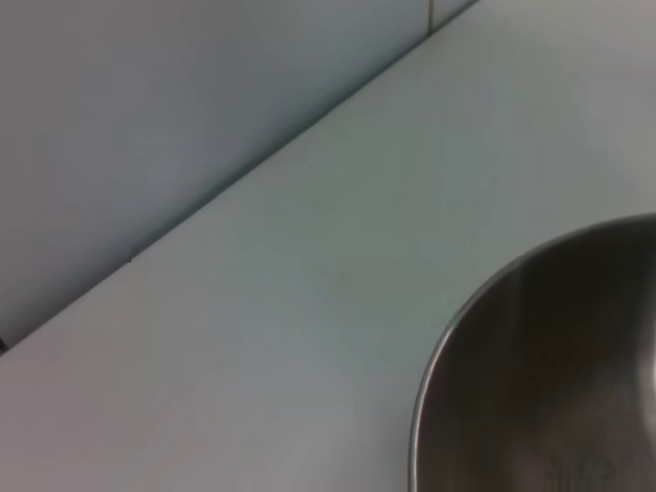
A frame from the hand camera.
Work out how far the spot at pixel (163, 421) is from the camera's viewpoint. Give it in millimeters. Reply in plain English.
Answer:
The estimated depth of the spot at pixel (163, 421) from the camera is 309 mm.
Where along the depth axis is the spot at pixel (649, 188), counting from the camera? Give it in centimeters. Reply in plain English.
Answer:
The spot at pixel (649, 188) is at a depth of 37.0 cm.
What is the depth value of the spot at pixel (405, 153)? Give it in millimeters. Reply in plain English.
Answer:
From the lens, the spot at pixel (405, 153) is about 417 mm away.
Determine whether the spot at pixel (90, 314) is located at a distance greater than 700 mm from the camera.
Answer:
no
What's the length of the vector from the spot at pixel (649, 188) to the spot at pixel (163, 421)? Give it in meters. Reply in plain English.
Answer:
The straight-line distance between the spot at pixel (649, 188) and the spot at pixel (163, 421) is 0.302 m.
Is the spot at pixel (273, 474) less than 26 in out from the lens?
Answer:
yes
